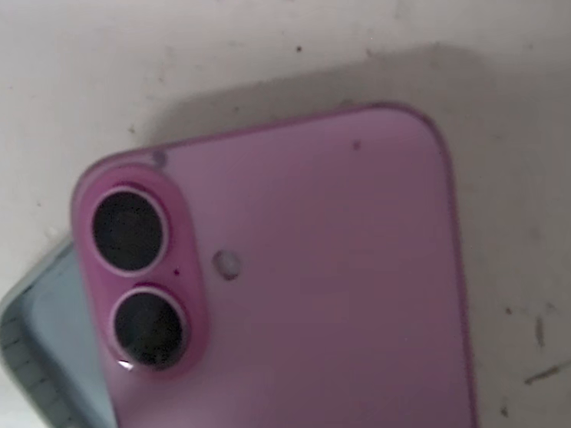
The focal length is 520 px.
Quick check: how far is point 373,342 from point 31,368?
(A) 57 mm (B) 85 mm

B

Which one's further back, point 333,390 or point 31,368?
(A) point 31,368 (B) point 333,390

A

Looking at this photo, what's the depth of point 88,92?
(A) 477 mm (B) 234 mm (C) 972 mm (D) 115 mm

D

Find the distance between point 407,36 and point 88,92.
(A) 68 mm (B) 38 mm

A

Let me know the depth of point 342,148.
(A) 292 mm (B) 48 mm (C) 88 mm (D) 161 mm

C

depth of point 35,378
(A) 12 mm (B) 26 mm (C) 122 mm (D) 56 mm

C

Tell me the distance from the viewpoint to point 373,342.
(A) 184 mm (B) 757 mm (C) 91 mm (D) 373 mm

C

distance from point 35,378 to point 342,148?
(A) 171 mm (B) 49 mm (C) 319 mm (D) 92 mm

D

